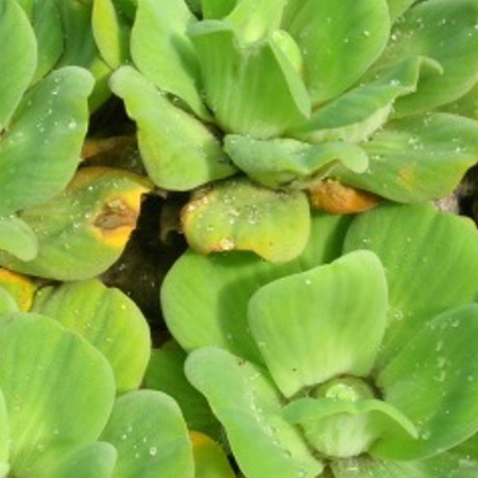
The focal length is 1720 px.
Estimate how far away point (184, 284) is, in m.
0.650
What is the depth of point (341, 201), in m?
0.661
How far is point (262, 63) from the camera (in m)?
0.647
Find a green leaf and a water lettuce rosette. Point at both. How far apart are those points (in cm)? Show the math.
Green leaf: at (422, 265), depth ≈ 65.1 cm
Water lettuce rosette: at (343, 347), depth ≈ 63.7 cm
Gap in the image plane ≈ 4.4 cm
Depth gap = 65.1 - 63.7 = 1.4 cm
Distance = √(gap in the image plane² + depth gap²) = √(4.4² + 1.4²) = 4.6 cm
